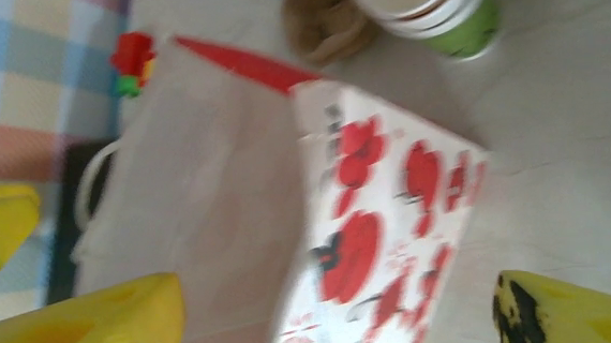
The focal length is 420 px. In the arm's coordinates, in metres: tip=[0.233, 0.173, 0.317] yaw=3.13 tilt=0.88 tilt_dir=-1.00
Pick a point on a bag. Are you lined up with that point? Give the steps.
Bag: pixel (389, 232)
Where the gripper would land if lowered vertically: (547, 251)
Offset right in the image: about -0.063 m
Offset up in the image: about 0.015 m
Image right, in the arm's axes = (cos(yaw), sin(yaw)) = (cos(3.13), sin(3.13)) = (-1.000, 0.012)
Image up, in the arm's axes = (-sin(yaw), cos(yaw)) = (-0.012, -1.000)
Move = offset right * image right + offset up * image up = -0.063 * (-1.000, 0.012) + 0.015 * (-0.012, -1.000) = (0.063, -0.016) m
Goal = tip + move = (0.233, 0.173) + (0.063, -0.016) = (0.296, 0.157) m
Distance to move = sqrt(0.063^2 + (-0.016)^2) = 0.065 m
Lined up (within 0.02 m)? 0.065 >= 0.02, so no
